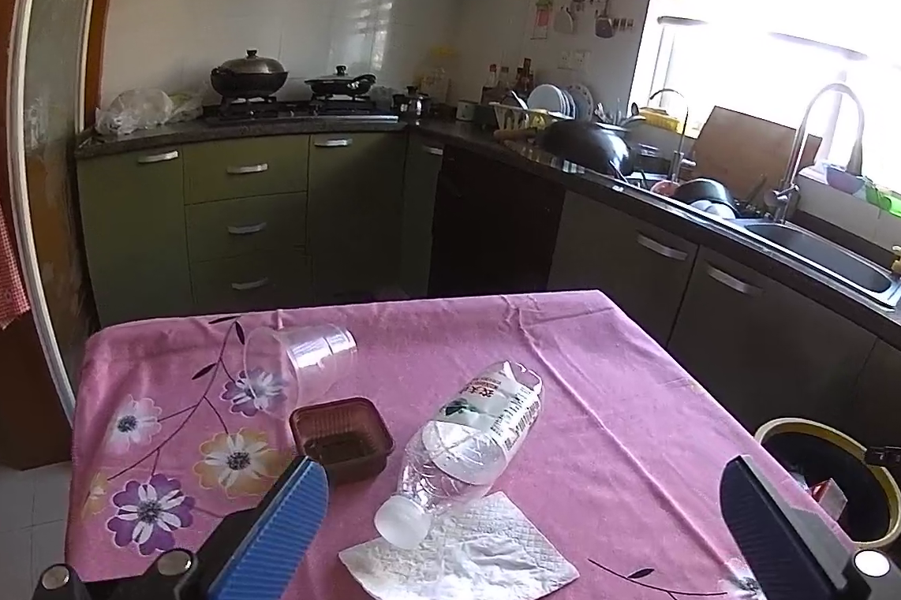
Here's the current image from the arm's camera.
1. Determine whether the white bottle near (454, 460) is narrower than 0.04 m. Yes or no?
no
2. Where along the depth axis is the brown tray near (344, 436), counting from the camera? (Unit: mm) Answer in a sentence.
The z-distance from the camera to the brown tray near (344, 436) is 362 mm.
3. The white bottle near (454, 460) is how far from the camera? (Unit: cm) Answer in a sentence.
Looking through the camera, the white bottle near (454, 460) is about 29.9 cm away.
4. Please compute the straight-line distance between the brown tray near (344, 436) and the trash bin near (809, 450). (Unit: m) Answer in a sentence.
The trash bin near (809, 450) lies at a distance from the brown tray near (344, 436) of about 0.577 m.
